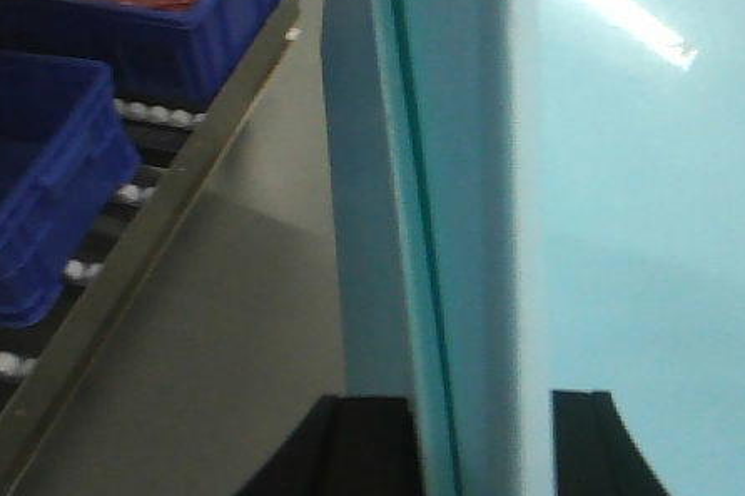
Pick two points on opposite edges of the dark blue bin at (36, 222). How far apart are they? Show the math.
Actual size ≈ 33.1 cm
Edge pixels: (36, 57), (36, 321)
Size in pixels = 321 − 57 = 264 px
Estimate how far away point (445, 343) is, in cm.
10.3
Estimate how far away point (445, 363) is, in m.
0.10
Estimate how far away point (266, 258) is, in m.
1.30
